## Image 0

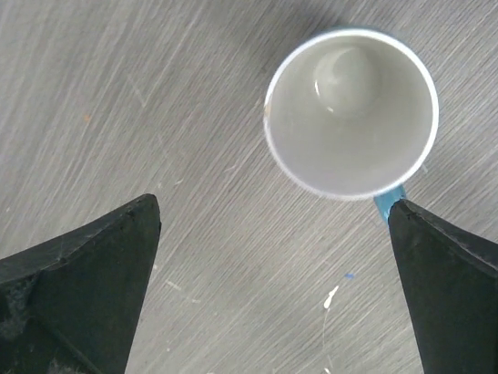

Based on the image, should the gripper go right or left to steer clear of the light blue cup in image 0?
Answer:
left
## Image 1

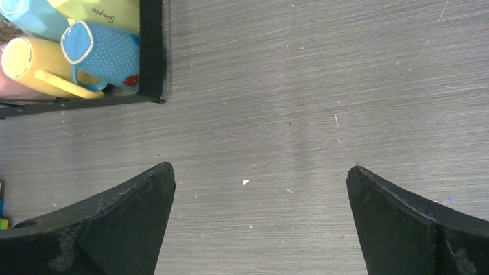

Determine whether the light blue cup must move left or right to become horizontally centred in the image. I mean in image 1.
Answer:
right
